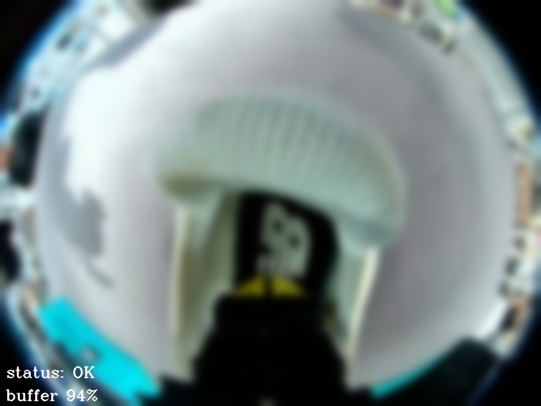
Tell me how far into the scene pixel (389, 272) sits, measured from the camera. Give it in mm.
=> 134
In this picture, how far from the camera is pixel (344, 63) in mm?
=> 125
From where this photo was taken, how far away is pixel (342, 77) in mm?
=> 127
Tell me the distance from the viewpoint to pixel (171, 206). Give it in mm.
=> 141
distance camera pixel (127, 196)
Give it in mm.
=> 144
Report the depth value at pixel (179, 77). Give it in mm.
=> 134
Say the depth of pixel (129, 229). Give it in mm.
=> 146
